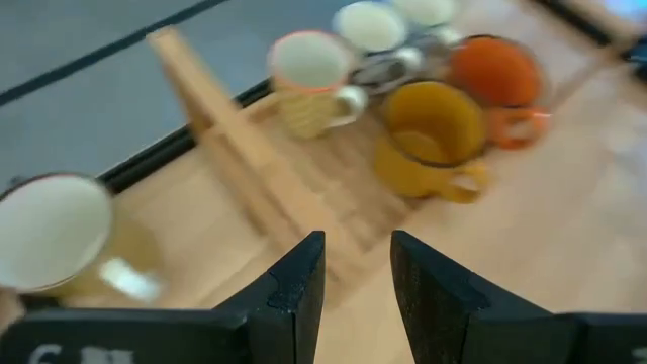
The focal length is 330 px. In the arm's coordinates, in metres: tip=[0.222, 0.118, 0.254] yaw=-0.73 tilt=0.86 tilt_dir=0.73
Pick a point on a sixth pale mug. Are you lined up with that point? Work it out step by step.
Sixth pale mug: pixel (55, 229)
Where the gripper would land if it went straight down: (304, 325)
Gap right in the image ≈ -0.199 m
Gap up in the image ≈ 0.054 m
Image right, in the arm's axes = (cos(yaw), sin(yaw)) = (cos(-0.73), sin(-0.73)) = (0.745, -0.667)
Image up, in the arm's axes = (-sin(yaw), cos(yaw)) = (0.667, 0.745)
Move = gap right * image right + gap up * image up = -0.199 * (0.745, -0.667) + 0.054 * (0.667, 0.745) = (-0.112, 0.173) m
Goal = tip + move = (0.222, 0.118) + (-0.112, 0.173) = (0.110, 0.291) m
Distance to move = sqrt((-0.112)^2 + 0.173^2) = 0.206 m
Lined up (within 0.02 m)? 0.206 >= 0.02, so no
